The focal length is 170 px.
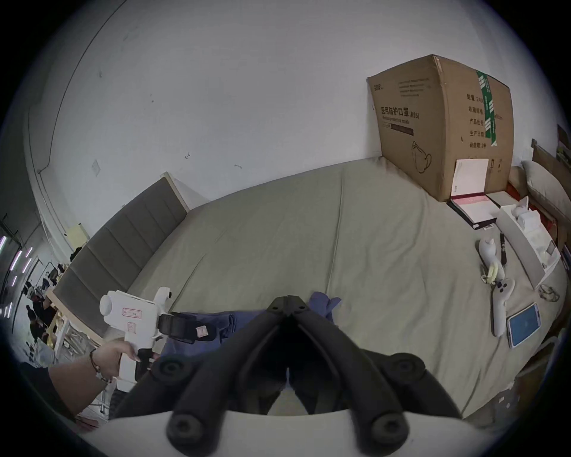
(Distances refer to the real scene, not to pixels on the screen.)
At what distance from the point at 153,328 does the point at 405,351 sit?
1.451 ft

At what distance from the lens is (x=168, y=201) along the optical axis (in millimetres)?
1071

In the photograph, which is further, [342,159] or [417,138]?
[342,159]

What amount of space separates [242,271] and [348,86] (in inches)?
41.89

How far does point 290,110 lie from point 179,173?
0.93 m

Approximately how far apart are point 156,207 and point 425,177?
1521 millimetres

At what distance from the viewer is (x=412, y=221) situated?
1.362 ft

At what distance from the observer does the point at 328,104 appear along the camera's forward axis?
30.34 inches

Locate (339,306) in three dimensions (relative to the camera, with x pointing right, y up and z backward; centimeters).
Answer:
(11.0, -16.0, -31.2)

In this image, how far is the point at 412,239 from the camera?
0.37m

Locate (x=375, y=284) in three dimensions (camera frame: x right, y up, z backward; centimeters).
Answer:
(19.4, -12.1, -32.1)

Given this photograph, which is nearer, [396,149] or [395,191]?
[395,191]

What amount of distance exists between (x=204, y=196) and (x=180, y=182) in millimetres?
241

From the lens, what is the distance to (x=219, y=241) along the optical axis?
2.226ft

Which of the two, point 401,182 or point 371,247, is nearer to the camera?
point 371,247

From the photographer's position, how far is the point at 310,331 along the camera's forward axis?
0.07 meters

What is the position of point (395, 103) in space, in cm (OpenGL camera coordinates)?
(48.9, 55.4, -50.3)

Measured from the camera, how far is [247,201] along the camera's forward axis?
919 mm

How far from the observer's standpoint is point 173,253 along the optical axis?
747mm

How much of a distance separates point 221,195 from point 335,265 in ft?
3.47

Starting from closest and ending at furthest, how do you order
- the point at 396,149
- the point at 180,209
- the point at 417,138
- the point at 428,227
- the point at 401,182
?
the point at 428,227 → the point at 417,138 → the point at 401,182 → the point at 396,149 → the point at 180,209

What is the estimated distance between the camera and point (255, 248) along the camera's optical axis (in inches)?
21.86

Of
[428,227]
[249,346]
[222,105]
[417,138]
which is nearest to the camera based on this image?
[249,346]
